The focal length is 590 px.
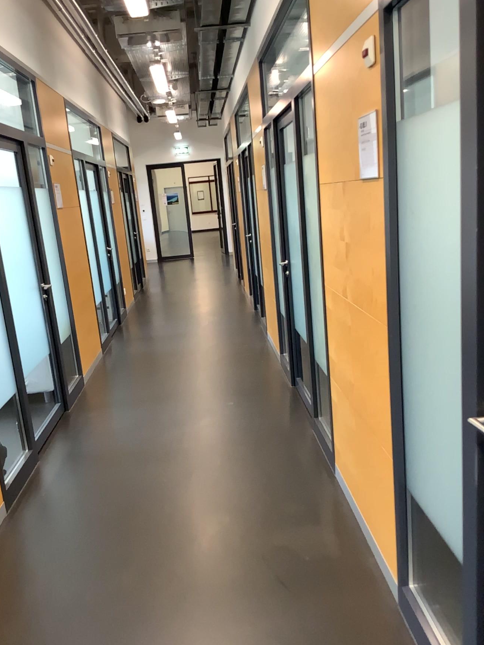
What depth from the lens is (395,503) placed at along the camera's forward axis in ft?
7.50

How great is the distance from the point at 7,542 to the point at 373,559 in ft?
5.66

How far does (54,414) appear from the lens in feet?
14.2

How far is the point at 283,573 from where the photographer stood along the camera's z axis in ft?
8.12

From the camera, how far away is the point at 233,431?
399 cm

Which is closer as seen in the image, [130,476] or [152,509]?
[152,509]

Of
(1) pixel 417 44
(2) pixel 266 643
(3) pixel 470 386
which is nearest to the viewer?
(3) pixel 470 386

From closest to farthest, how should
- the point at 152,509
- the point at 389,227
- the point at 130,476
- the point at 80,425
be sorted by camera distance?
the point at 389,227 < the point at 152,509 < the point at 130,476 < the point at 80,425

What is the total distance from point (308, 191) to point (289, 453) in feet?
5.73

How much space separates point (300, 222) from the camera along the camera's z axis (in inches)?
164

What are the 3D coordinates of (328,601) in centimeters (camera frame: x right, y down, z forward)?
(33, 108, 229)

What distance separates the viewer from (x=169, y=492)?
3.23 meters

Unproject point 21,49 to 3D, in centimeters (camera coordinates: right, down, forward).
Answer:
(-158, -196, 423)

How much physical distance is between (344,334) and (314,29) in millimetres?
1269

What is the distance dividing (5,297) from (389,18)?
265cm

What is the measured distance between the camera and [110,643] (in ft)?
7.08

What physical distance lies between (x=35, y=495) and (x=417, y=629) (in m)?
2.15

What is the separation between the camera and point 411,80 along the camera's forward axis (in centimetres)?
229

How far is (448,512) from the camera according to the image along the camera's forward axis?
1.67m

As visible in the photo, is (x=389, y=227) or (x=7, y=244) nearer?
(x=389, y=227)

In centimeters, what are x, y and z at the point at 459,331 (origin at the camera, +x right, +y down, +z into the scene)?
(51, 2, 139)

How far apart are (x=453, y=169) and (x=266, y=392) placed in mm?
3444

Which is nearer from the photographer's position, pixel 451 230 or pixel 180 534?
pixel 451 230
